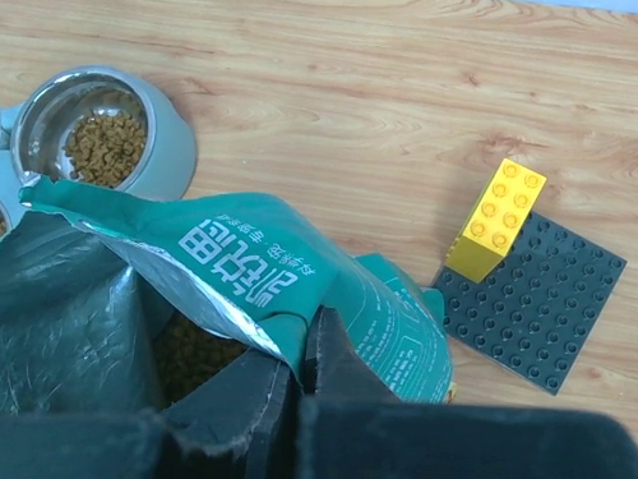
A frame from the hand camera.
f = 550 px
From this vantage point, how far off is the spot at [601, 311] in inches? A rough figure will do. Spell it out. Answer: eighteen inches
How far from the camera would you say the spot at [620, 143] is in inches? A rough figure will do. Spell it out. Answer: nineteen inches
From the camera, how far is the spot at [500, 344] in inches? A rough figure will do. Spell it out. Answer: eighteen inches
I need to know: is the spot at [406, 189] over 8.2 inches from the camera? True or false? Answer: true
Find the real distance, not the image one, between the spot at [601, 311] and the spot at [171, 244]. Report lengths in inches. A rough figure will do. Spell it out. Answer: seventeen inches
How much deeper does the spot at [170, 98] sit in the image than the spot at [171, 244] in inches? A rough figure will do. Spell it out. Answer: sixteen inches
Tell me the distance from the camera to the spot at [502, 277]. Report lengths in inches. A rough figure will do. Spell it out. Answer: eighteen inches
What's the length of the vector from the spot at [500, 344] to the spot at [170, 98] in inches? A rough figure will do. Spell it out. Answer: fifteen inches
